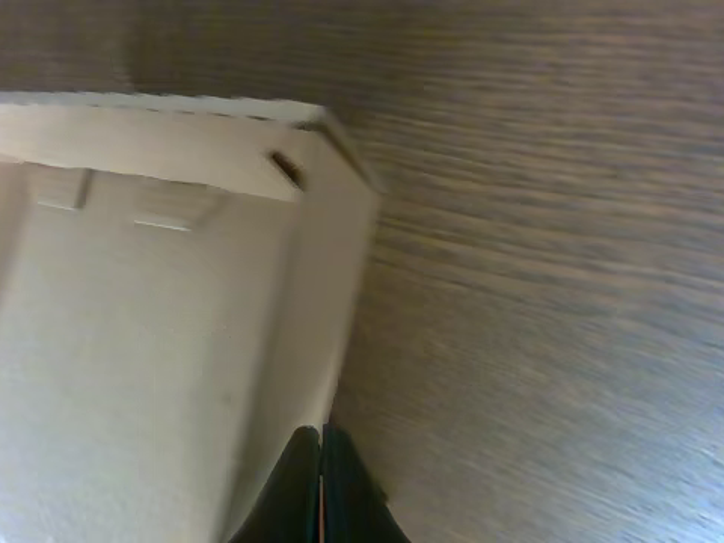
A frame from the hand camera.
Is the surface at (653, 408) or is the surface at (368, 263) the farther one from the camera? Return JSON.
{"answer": "surface at (368, 263)"}
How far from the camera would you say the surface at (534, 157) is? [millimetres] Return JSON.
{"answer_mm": 156}
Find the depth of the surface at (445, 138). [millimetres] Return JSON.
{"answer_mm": 166}
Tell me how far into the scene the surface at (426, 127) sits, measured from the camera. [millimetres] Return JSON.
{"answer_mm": 168}
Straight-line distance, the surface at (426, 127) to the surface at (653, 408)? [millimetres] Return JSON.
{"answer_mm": 113}
